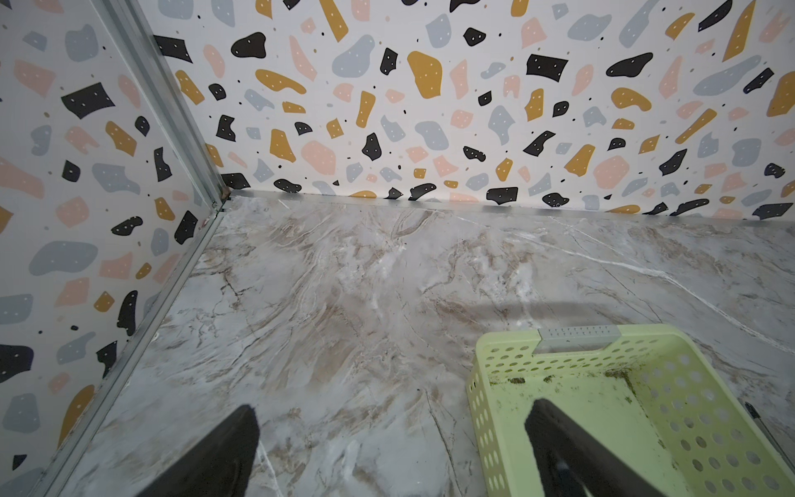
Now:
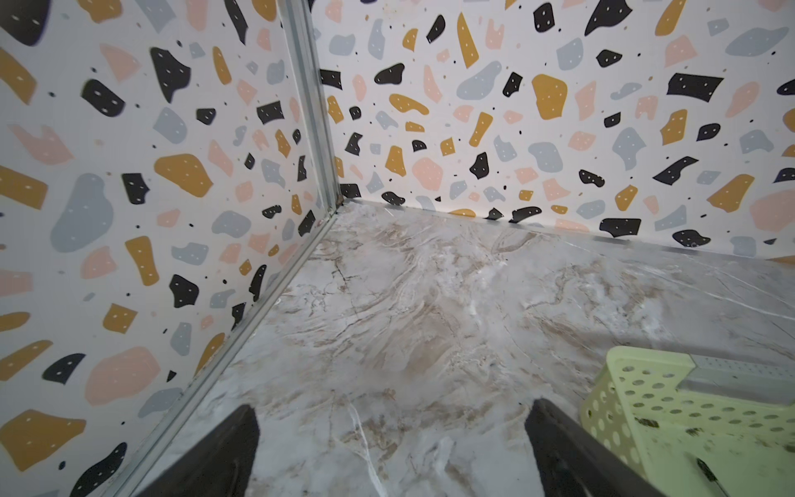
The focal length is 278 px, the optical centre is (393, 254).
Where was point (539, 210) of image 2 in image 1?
[434, 186]
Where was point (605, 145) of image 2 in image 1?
[482, 122]
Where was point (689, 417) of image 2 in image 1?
[544, 370]
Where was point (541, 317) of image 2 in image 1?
[436, 299]
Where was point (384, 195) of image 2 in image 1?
[277, 183]
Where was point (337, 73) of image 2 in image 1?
[180, 42]
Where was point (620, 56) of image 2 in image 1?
[484, 35]
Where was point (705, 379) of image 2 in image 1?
[549, 344]
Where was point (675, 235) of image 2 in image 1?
[544, 198]
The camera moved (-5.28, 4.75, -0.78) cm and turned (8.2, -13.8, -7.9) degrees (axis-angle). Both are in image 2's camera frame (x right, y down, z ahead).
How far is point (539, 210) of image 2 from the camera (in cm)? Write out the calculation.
Match in image 1: (434, 186)
Lens distortion: small
Without the rotation = (434, 186) rotated by (-8.2, 13.8, 7.9) degrees = (511, 235)
Shift in x = 511 - 539 = -28 px
Pixels from centre = 511 - 393 = 118 px
Depth = (focal length × move right - pixels from centre × move ahead) / shift = (278 × (-5.28) - 118 × (-0.78)) / (-28) = (-1467.84 - (-92.04)) / (-28) = -1375.8 / (-28) = 49.1 cm
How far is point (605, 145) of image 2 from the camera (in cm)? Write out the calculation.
Match in image 1: (482, 122)
Lens distortion: small
Without the rotation = (482, 122) rotated by (-8.2, 13.8, 7.9) degrees = (572, 174)
Shift in x = 572 - 605 = -33 px
Pixels from centre = 572 - 393 = 179 px
Depth = (focal length × move right - pixels from centre × move ahead) / shift = (278 × (-5.28) - 179 × (-0.78)) / (-33) = (-1467.84 - (-139.62)) / (-33) = -1328.22 / (-33) = 40.2 cm
